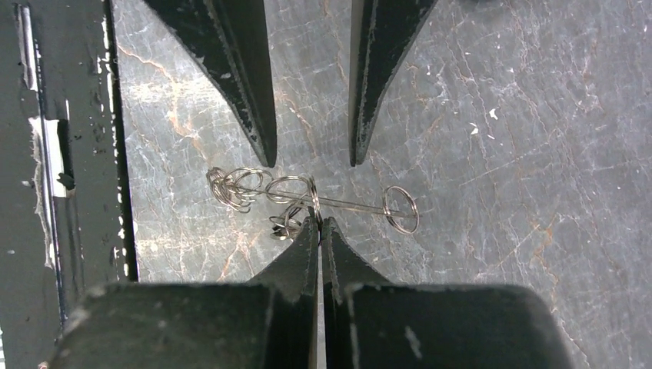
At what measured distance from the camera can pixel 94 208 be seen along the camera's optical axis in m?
0.301

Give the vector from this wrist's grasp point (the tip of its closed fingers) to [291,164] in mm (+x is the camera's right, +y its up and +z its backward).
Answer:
(-29, 37, -162)

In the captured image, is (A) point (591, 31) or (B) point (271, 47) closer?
(B) point (271, 47)

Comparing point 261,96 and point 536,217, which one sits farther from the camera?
point 536,217

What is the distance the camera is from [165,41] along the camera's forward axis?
0.978 feet

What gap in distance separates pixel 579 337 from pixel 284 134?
36.6 cm

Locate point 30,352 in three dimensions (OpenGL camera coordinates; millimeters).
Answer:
(-267, -151, -300)

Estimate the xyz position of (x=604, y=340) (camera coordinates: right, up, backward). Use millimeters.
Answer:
(293, -161, -345)

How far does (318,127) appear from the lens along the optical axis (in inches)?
12.27

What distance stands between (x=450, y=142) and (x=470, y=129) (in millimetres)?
24

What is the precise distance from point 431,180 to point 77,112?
0.332 metres

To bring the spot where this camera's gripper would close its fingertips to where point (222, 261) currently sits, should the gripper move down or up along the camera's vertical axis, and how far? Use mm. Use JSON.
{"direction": "down", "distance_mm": 55}

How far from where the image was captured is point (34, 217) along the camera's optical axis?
29.4cm

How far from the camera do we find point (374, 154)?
12.48 inches

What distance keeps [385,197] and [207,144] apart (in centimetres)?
17.4

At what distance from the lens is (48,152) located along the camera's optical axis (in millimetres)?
294

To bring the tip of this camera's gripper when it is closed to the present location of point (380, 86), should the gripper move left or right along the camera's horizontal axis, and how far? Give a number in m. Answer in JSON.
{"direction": "right", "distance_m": 0.018}

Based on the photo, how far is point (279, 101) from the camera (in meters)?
0.308

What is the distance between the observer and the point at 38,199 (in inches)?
11.51

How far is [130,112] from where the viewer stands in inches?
11.77

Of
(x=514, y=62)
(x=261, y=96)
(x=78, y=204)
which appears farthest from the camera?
(x=514, y=62)

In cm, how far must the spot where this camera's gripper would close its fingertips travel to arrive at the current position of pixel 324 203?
16.6

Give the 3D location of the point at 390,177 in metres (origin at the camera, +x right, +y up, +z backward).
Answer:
(0.063, 0.007, -0.319)

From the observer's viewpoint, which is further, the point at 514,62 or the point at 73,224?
the point at 514,62

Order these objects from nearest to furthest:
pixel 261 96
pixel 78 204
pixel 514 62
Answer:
1. pixel 261 96
2. pixel 78 204
3. pixel 514 62

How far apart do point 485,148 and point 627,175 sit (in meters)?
0.154

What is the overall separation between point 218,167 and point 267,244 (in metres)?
0.085
